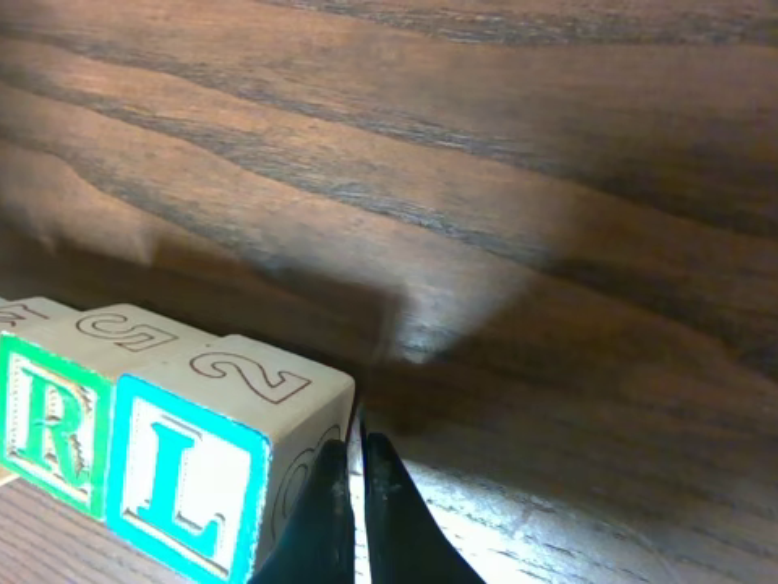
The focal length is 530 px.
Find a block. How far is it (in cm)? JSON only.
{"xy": [230, 411], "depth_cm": 8.1}
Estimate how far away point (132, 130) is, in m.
0.117
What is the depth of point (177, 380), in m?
0.087
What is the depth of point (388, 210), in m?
0.096
